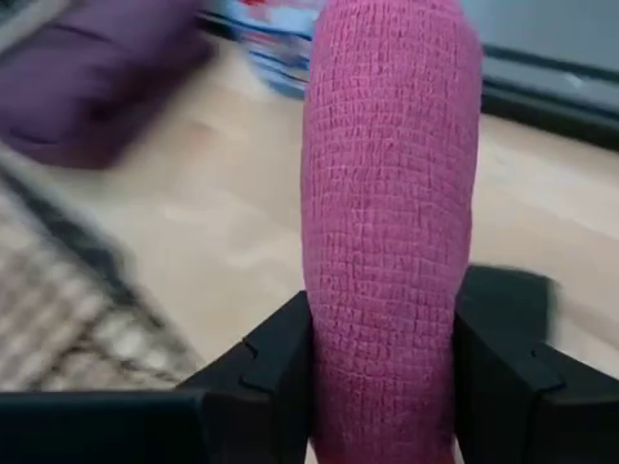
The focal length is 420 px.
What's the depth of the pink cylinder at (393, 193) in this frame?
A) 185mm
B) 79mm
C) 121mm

B

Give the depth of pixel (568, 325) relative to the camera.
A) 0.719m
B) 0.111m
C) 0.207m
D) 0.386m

C

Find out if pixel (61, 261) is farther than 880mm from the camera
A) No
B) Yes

A

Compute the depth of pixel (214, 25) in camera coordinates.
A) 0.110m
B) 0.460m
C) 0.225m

B

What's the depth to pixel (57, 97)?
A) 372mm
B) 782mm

A

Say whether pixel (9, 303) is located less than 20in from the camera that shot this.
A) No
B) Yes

B

